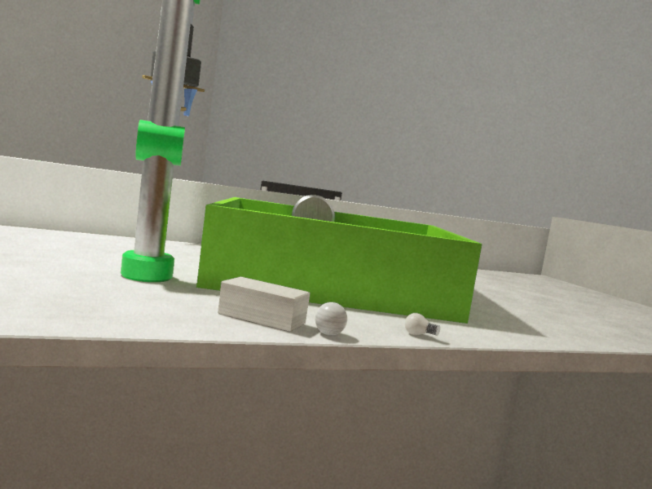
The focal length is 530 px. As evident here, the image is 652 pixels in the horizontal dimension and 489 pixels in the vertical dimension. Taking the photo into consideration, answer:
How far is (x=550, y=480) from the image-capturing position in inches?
56.14

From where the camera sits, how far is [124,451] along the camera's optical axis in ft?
3.980

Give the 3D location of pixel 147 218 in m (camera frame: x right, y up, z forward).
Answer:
(-0.253, 0.037, 0.746)

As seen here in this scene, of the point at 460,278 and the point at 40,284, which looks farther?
the point at 460,278

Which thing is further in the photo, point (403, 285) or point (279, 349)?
point (403, 285)

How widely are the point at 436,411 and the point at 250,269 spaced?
955mm

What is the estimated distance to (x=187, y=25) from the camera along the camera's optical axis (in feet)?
2.550

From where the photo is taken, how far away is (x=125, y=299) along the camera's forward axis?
64.4 cm

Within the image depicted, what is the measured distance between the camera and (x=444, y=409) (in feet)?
4.932

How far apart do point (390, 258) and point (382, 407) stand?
2.605 feet

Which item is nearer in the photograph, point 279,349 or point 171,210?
point 279,349

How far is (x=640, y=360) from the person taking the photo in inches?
29.70

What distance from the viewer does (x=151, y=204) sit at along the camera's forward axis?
74.4cm

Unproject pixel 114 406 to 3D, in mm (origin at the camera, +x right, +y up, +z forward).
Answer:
(-477, -365, 1189)

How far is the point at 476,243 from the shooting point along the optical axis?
0.764 metres

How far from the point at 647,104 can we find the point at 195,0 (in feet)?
7.501

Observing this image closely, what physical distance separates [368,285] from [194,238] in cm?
56.0
